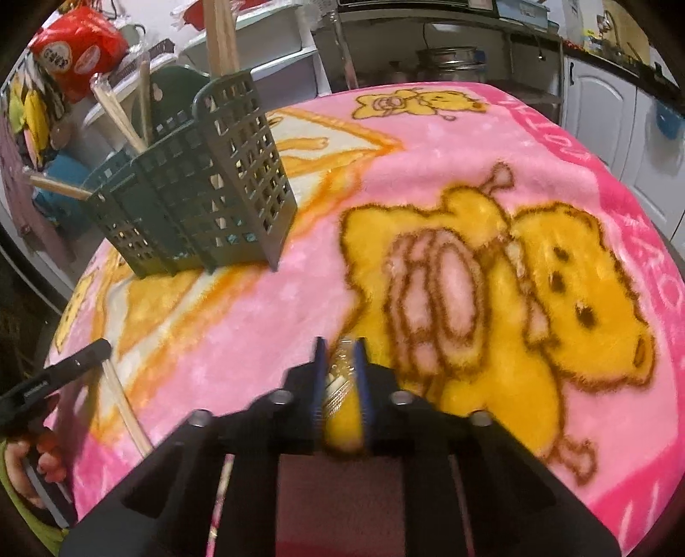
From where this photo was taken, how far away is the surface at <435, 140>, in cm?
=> about 23.5 centimeters
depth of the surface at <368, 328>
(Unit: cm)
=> about 13.1 centimeters
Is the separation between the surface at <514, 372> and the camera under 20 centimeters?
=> yes
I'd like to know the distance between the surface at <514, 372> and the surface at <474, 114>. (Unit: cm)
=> about 33.6 centimeters
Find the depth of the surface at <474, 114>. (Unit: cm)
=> about 26.9 centimeters
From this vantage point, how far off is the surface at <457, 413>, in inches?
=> about 3.7 inches
